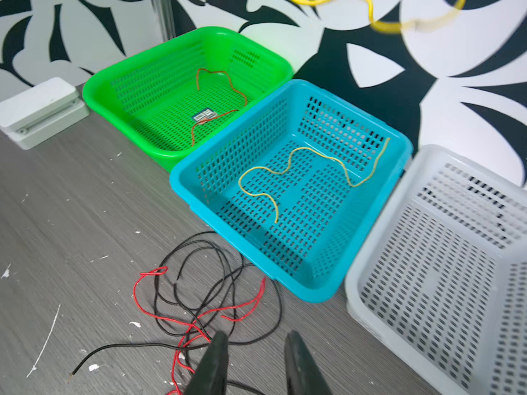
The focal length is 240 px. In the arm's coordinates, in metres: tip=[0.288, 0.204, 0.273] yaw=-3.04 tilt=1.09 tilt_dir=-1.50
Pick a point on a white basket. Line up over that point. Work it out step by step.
White basket: pixel (375, 286)
Going straight down, the gripper lands at: (246, 375)
Error right in the picture ≈ 0.201 m
Error up in the picture ≈ 0.113 m
Picture right, in the arm's axes = (cos(yaw), sin(yaw)) = (cos(-3.04), sin(-3.04)) = (-0.995, -0.101)
Picture up, in the arm's axes = (-sin(yaw), cos(yaw)) = (0.101, -0.995)
Move = error right × picture right + error up × picture up = 0.201 × (-0.995, -0.101) + 0.113 × (0.101, -0.995) = (-0.189, -0.133) m
Goal = tip + move = (0.288, 0.204) + (-0.189, -0.133) = (0.099, 0.071) m
Distance to move = √((-0.189)² + (-0.133)²) = 0.231 m
Already lined up (within 0.02 m)? 0.231 ≥ 0.02, so no
